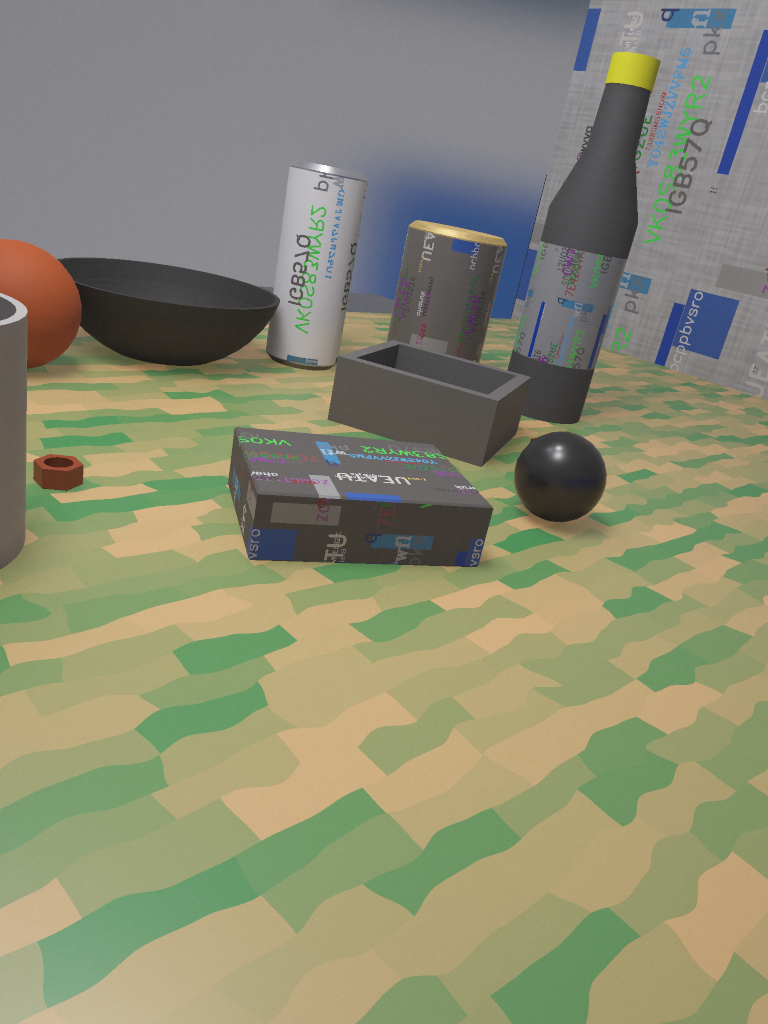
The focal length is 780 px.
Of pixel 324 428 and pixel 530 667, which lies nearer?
pixel 530 667

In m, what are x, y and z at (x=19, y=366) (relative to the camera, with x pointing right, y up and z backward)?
(-0.108, 0.043, -0.230)

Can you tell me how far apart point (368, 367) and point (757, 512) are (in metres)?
0.238

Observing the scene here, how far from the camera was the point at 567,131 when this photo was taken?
0.931m

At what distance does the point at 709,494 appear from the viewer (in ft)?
1.519

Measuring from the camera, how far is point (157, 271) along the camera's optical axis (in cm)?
56.6

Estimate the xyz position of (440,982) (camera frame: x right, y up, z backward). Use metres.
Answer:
(0.011, -0.088, -0.145)

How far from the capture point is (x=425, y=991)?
0.143 meters

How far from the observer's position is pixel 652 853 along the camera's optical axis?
0.186 m

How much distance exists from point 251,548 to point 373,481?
54 mm

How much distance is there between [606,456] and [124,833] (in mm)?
400

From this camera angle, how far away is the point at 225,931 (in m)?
0.147

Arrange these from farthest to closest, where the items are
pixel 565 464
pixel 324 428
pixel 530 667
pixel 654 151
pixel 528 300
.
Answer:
pixel 654 151, pixel 528 300, pixel 324 428, pixel 565 464, pixel 530 667

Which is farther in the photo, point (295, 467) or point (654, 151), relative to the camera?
point (654, 151)

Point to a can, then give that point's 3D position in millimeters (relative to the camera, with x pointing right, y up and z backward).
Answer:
(315,264), at (-46, 166, -523)

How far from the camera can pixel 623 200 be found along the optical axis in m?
0.498

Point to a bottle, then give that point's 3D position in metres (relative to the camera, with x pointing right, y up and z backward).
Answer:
(584, 251), at (0.130, 0.169, -0.505)

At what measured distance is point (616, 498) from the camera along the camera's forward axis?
42.4 cm

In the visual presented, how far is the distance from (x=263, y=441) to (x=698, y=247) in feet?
2.289
